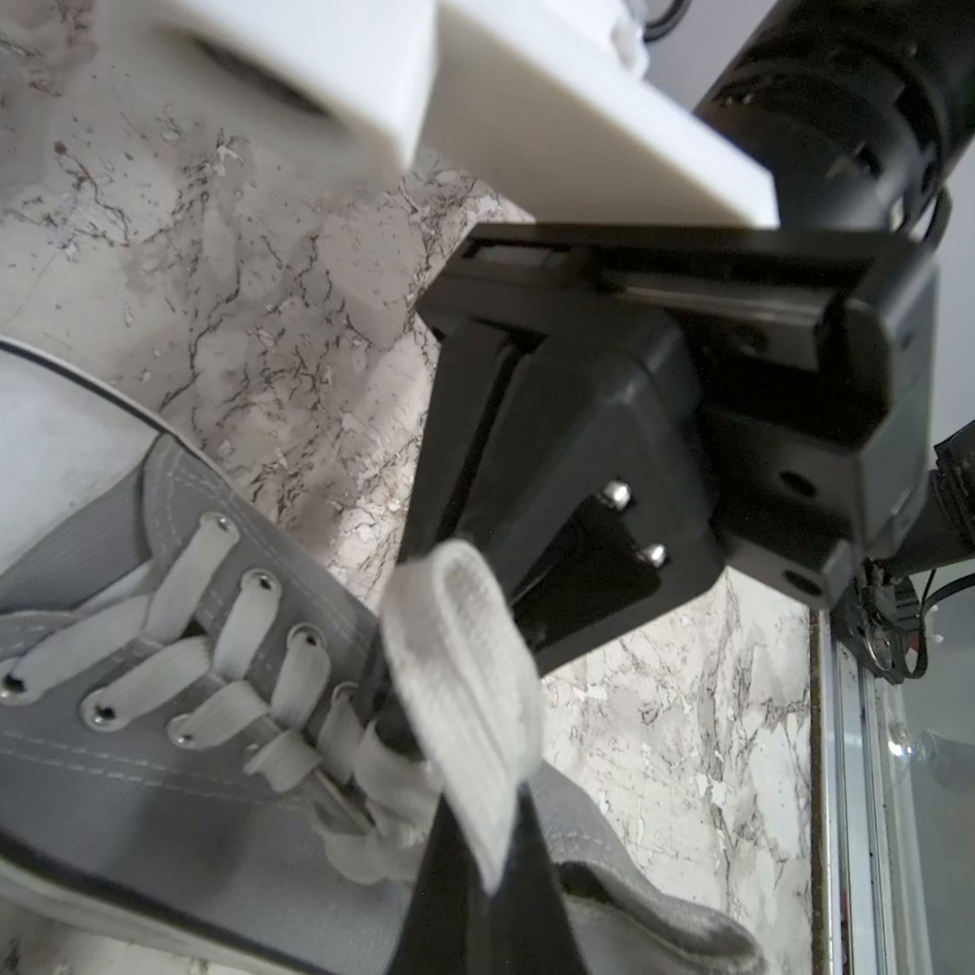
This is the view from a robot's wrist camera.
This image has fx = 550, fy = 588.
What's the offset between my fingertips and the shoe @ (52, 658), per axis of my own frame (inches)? It needs 3.2 inches left, 0.6 inches up and 0.7 inches forward.
